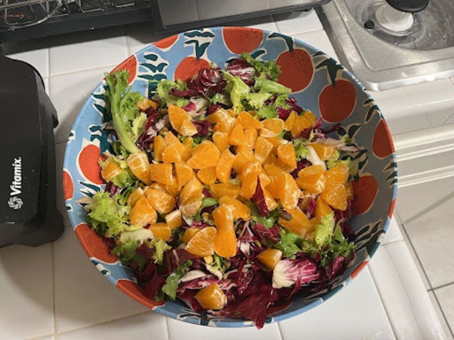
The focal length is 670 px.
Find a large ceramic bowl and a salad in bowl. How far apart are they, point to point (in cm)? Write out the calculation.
Large ceramic bowl: pixel (309, 94), depth ≈ 72.3 cm
Salad in bowl: pixel (224, 192), depth ≈ 63.9 cm
Difference in the image plane ≈ 13.8 cm
Depth difference = 72.3 - 63.9 = 8.4 cm
Straight-line distance = √(difference in the image plane² + depth difference²) = √(13.8² + 8.4²) = 16.2 cm
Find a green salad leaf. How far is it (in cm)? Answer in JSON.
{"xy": [124, 109], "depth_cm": 68.6}
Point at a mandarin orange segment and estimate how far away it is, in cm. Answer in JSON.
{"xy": [224, 231], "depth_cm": 60.3}
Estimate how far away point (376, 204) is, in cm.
62.9
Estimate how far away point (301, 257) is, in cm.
62.3
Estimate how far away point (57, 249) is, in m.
0.678
